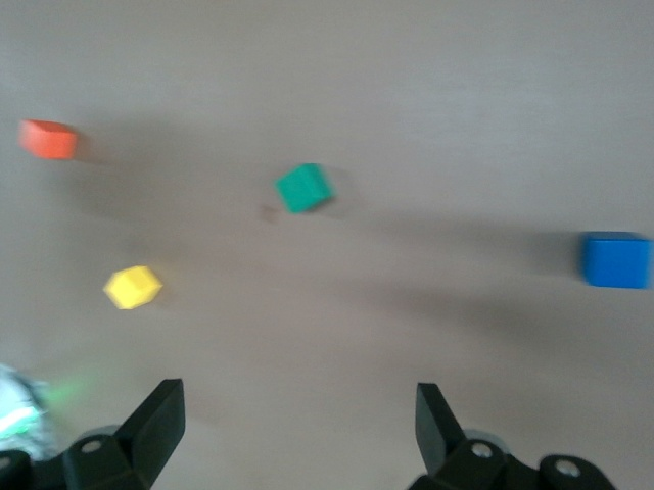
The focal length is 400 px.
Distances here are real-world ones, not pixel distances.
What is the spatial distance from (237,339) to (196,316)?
8.8 cm

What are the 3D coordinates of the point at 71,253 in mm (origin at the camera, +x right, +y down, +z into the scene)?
(-514, 14, 779)

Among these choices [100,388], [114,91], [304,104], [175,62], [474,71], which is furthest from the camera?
[100,388]

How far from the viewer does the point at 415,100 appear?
0.475 meters

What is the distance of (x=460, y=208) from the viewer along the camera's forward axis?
482mm

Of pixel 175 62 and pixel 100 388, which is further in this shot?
pixel 100 388

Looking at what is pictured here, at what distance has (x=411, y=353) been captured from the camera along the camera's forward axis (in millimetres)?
548

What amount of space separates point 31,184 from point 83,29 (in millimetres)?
330

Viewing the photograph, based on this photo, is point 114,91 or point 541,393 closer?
point 541,393

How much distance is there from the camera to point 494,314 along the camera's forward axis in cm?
49.3

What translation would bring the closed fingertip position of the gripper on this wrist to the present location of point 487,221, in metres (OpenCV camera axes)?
(0.201, -0.091, 0.309)

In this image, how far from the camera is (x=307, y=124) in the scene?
53.4 cm

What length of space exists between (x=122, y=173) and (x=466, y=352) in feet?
2.049

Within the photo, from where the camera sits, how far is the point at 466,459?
0.101 metres

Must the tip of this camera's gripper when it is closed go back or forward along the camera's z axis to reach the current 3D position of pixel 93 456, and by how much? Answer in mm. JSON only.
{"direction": "back", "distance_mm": 63}

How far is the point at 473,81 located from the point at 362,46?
0.142 m

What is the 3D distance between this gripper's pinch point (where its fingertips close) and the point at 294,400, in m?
0.518

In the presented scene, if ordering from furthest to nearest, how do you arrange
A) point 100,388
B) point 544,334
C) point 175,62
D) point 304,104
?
point 100,388, point 175,62, point 304,104, point 544,334

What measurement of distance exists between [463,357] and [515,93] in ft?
1.081

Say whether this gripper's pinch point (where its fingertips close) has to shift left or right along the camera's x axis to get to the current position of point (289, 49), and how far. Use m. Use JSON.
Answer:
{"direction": "left", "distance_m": 0.042}

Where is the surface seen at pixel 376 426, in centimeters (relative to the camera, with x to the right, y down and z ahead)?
(7.1, 27.1, 59.4)

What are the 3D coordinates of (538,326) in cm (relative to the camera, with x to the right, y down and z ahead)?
(25.3, 9.7, 47.6)

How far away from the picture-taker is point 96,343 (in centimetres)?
81.0

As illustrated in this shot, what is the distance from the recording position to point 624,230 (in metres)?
0.421

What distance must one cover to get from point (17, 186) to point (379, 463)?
2.853ft

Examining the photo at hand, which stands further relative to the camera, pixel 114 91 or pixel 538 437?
pixel 114 91

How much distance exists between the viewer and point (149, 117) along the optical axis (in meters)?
0.634
